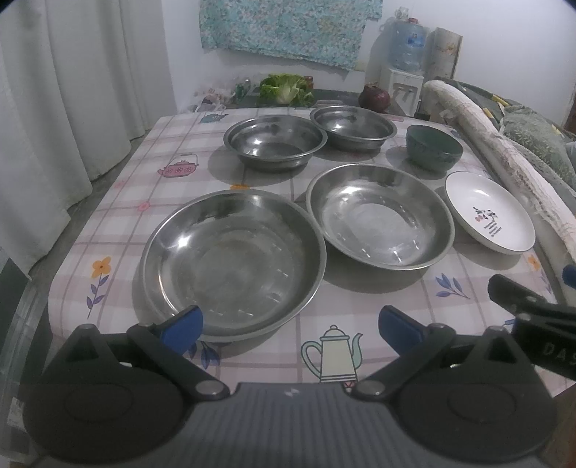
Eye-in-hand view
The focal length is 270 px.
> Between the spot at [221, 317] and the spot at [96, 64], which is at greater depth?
The spot at [96, 64].
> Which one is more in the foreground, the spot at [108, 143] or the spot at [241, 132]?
The spot at [241, 132].
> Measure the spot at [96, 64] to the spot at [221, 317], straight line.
1616 millimetres.
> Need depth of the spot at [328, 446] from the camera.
40 millimetres.
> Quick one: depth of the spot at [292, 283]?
287 millimetres.
